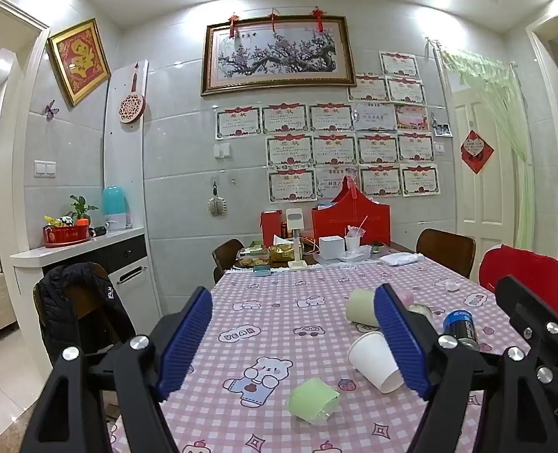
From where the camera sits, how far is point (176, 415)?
28.4 cm

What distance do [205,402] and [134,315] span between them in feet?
4.122

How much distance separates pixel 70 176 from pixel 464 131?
10.394ft

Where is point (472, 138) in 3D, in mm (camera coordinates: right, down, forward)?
(1816, -825, 1858)

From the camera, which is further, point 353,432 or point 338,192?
point 338,192

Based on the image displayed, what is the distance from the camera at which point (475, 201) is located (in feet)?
6.402

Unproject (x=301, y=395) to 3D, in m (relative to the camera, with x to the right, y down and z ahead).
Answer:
(0.025, 0.210, 0.274)

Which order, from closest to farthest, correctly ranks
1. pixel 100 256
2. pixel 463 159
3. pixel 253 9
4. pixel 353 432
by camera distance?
1. pixel 353 432
2. pixel 100 256
3. pixel 253 9
4. pixel 463 159

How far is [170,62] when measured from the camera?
1.430 meters

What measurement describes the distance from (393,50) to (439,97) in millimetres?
449

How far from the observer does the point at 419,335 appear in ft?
0.257

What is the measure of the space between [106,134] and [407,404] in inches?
80.16

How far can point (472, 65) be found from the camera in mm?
1282

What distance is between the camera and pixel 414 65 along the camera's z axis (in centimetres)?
135.7

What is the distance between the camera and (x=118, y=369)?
6.4 cm

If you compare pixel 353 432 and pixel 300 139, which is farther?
pixel 300 139

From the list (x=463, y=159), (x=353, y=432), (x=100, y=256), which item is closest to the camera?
(x=353, y=432)

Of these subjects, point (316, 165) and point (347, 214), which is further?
point (316, 165)

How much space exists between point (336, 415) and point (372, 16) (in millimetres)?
2119

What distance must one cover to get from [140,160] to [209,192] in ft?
1.730

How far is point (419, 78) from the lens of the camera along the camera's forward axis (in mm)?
1367

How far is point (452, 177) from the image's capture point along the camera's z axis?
1438mm

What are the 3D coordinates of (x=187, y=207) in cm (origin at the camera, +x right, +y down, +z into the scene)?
(-56.0, -11.7, 153.4)
